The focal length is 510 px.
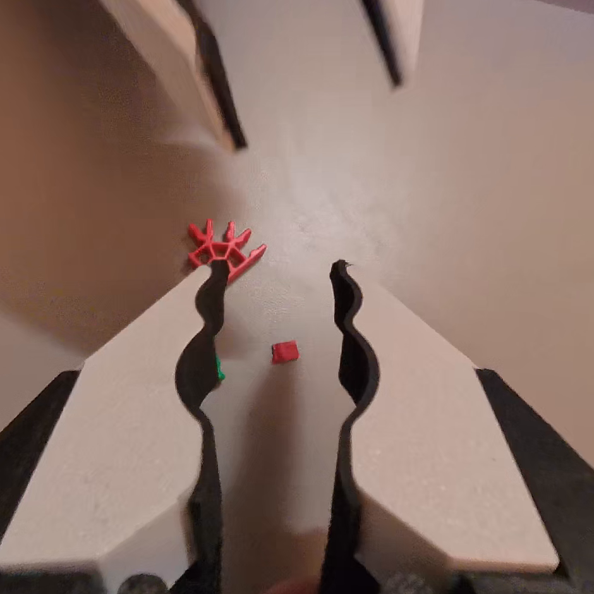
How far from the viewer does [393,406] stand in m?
0.086

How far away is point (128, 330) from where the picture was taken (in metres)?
0.101

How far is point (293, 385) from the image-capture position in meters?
0.170

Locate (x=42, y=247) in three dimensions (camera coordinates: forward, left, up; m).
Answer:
(0.165, 0.084, 0.016)

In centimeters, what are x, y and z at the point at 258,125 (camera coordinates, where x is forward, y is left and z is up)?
(20.2, 1.6, 6.6)

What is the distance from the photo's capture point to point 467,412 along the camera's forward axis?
0.085 meters

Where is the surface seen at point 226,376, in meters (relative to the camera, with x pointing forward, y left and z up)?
(0.166, 0.024, -0.027)

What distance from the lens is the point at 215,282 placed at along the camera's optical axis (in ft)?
0.396

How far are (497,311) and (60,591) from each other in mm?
180

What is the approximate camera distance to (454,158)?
0.222 m

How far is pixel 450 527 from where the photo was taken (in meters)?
0.066

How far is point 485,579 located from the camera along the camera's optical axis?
0.061 meters

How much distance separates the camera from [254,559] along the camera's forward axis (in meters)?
0.149
